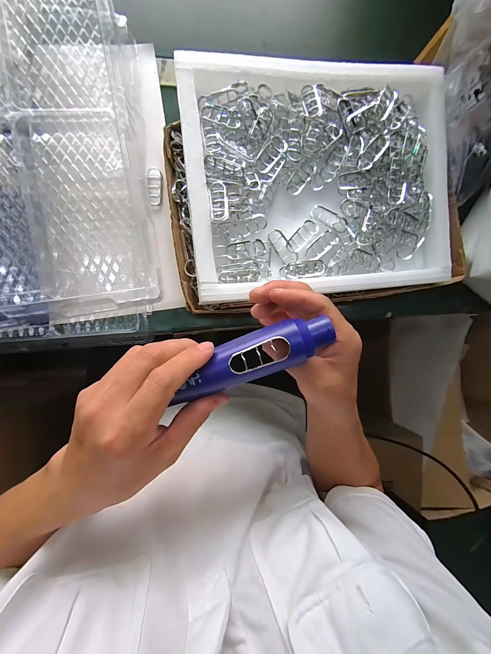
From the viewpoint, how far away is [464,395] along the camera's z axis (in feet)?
3.137

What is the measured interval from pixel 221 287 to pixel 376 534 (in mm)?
311

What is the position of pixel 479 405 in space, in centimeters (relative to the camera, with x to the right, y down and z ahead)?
(79.3, 26.7, 91.8)

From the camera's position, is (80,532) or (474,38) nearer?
(80,532)

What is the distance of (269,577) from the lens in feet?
0.753

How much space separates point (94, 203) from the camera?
30.7 cm

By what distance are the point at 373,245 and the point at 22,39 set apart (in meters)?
0.467

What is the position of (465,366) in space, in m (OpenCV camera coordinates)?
(0.773, 0.140, 0.950)

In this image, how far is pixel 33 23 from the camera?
295 mm

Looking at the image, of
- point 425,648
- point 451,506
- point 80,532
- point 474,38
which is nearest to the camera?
point 425,648

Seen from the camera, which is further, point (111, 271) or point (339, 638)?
point (111, 271)

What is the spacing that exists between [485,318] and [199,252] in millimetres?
1018

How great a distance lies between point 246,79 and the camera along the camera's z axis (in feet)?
1.057

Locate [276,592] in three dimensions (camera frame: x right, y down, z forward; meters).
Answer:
(0.025, 0.217, 0.221)

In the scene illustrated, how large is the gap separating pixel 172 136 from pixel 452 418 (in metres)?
1.083

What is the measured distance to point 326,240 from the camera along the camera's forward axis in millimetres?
358

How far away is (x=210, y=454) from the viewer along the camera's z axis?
1.115 feet

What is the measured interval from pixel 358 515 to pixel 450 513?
0.753 m

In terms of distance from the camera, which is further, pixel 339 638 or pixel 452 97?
pixel 452 97

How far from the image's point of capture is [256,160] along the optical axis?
0.332 m

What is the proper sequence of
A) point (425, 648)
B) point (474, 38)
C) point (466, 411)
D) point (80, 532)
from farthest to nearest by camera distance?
point (466, 411) → point (474, 38) → point (80, 532) → point (425, 648)

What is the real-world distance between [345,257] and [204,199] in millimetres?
196

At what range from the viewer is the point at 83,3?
1.007 ft
